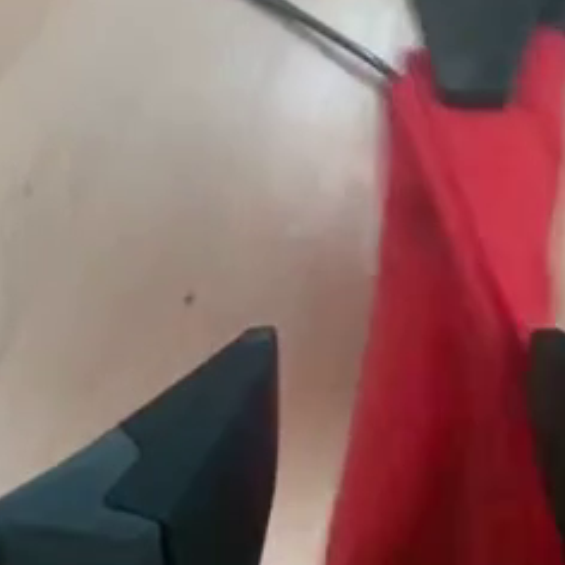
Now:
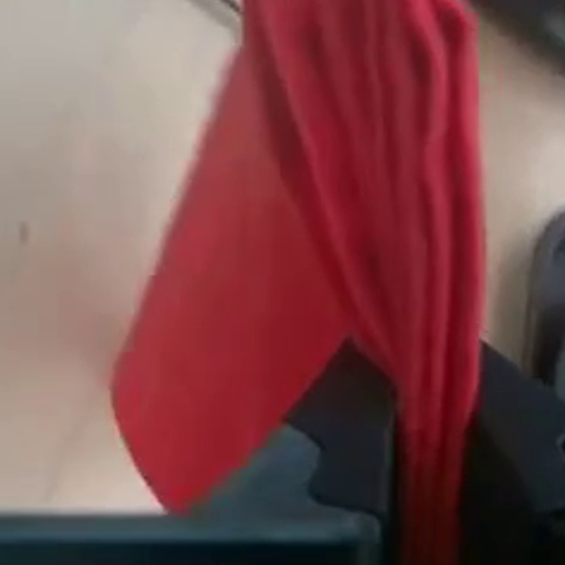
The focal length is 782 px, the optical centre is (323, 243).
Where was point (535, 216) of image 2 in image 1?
out of view
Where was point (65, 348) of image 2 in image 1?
hidden
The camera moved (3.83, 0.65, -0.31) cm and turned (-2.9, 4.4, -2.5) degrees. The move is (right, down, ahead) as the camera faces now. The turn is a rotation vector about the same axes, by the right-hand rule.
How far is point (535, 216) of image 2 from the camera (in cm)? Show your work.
Same point in image 1: out of view, so can't triangulate
Estimated depth ≈ 44.4 cm
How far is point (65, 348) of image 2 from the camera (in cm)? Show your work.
Same point in image 1: hidden, so can't triangulate
Estimated depth ≈ 27.3 cm
